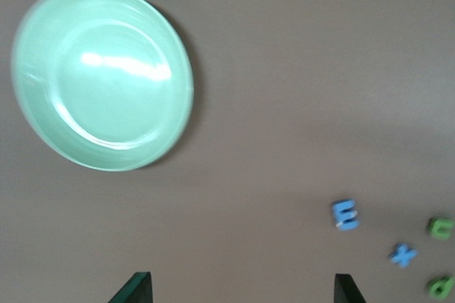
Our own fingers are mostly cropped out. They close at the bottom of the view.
finger alignment to the green plate near (101, 71) - Left 17.6 centimeters, up 16.2 centimeters
TCP approach offset of the green plate near (101, 71) - 21.3 centimeters
